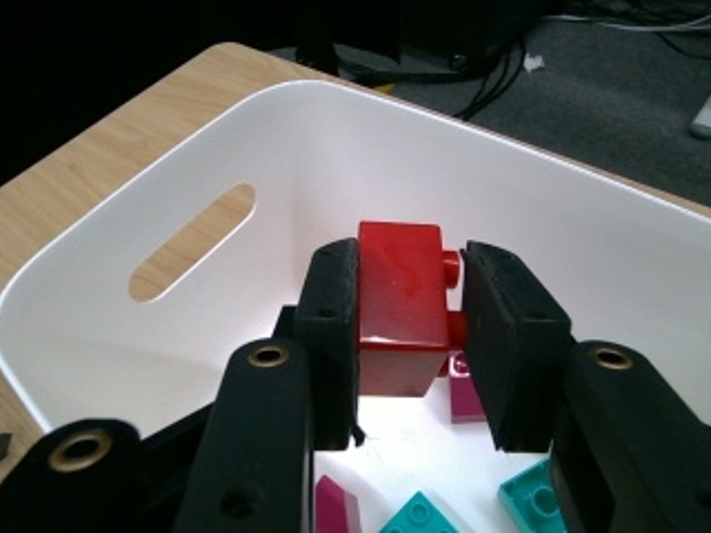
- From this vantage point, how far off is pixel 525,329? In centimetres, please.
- Roughly 7.3 centimetres from the viewpoint.
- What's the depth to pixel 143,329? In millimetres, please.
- Around 247 millimetres.
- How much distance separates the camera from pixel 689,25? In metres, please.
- It's about 1.559 metres away.
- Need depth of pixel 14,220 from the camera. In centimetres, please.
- About 43.5 centimetres.
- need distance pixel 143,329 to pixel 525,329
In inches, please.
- Roughly 8.7 inches.
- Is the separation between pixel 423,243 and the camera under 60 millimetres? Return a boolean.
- false
